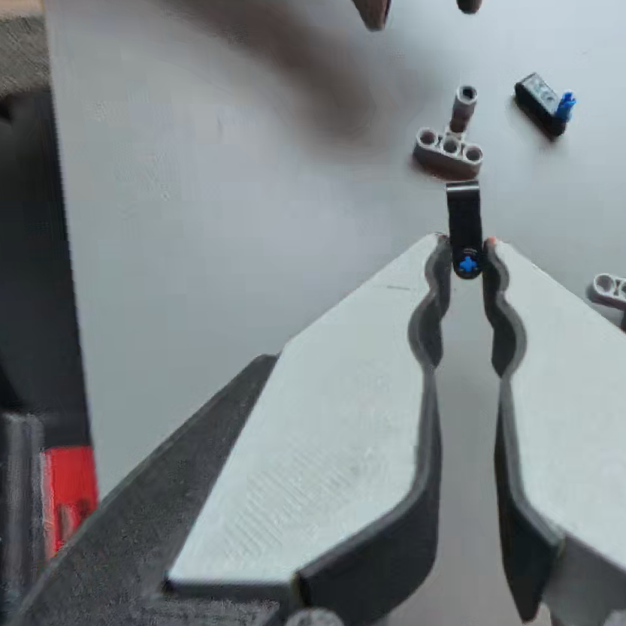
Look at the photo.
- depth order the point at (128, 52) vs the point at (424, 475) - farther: the point at (128, 52)
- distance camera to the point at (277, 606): 6.6cm
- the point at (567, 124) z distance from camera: 20.2cm
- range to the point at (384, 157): 20.4cm
